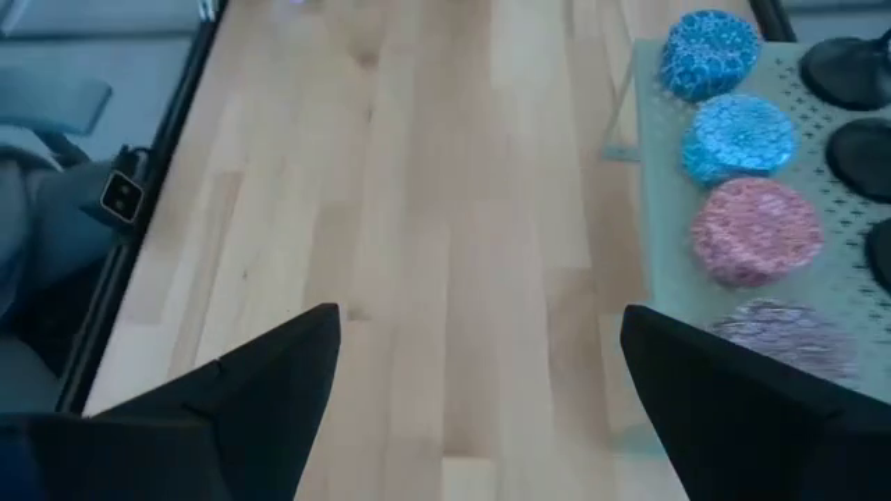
Q: If this photo were placed immediately to the left of another photo, would the patterned ball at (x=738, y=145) be closer to the join than to this photo's outer edge?
A: Yes
Q: From the camera's own point of view, is the patterned ball toward its right or left?
A: Right
